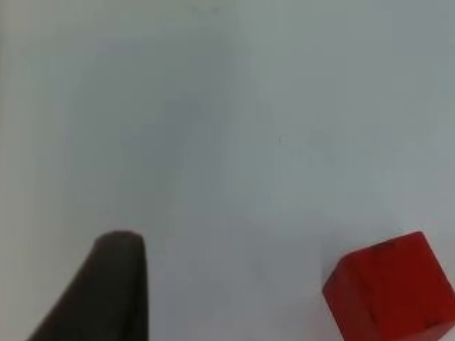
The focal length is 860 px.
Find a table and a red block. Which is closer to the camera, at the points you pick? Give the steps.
Table: at (302, 60), depth ≈ 60.7 cm
Red block: at (391, 296), depth ≈ 45.4 cm
Comparison: 45.4 < 60.7
Closer: red block
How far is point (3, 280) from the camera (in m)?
0.49
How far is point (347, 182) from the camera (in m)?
0.55
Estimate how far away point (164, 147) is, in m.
0.56
